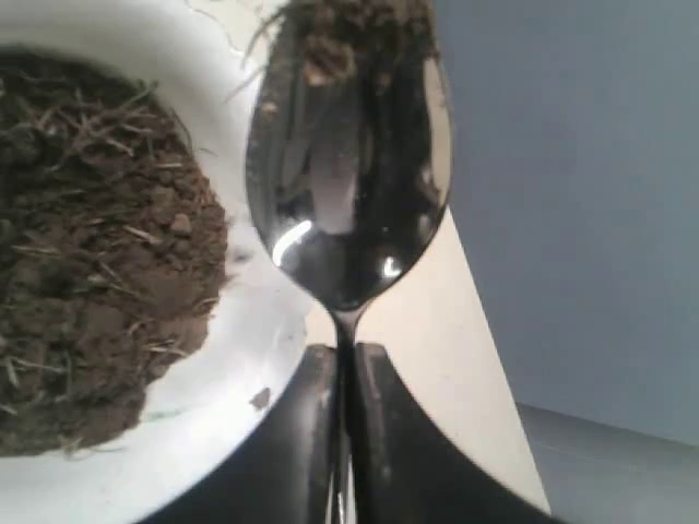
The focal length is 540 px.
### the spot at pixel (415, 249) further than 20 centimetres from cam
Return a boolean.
False

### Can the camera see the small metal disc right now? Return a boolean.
False

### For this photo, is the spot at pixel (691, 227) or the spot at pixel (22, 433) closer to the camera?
The spot at pixel (22, 433)

